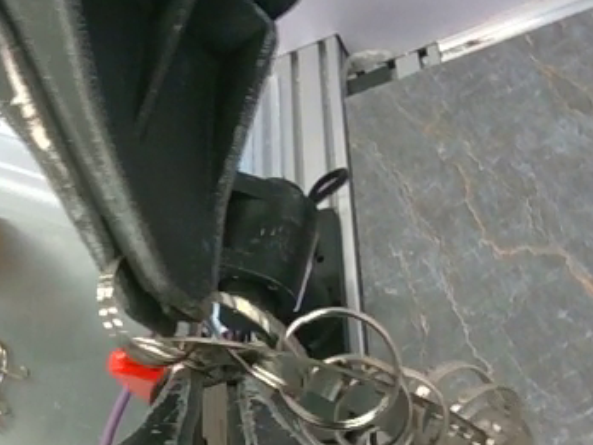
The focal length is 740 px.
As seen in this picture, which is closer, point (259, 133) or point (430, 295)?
point (430, 295)

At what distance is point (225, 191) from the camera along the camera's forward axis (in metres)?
0.158

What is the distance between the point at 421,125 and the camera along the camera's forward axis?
0.638 meters

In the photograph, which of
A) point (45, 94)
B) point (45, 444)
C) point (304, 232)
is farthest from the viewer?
point (45, 444)

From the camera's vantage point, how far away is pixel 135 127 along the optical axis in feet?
0.469

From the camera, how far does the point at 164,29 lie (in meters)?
0.163

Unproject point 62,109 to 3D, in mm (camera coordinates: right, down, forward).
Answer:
(-44, -21, 136)

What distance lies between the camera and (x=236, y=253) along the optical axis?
0.446 m

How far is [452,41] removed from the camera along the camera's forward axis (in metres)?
0.707

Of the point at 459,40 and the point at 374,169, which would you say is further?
the point at 459,40

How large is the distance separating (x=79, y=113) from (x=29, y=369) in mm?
595

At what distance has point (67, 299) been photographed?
0.697 m

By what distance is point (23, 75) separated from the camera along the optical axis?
138 mm

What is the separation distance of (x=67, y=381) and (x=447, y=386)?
0.339 metres

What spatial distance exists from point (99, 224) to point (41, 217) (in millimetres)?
345

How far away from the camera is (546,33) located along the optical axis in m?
0.637

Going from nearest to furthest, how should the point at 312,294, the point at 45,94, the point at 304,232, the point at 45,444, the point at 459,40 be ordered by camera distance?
1. the point at 45,94
2. the point at 304,232
3. the point at 312,294
4. the point at 45,444
5. the point at 459,40

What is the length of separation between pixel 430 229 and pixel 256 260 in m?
0.178

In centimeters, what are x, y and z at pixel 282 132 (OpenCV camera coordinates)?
(-1.5, -8.3, 70.1)

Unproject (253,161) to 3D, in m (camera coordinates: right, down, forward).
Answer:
(-0.042, -0.056, 0.695)

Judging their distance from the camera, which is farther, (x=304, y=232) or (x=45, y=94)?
(x=304, y=232)

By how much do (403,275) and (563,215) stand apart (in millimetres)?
117
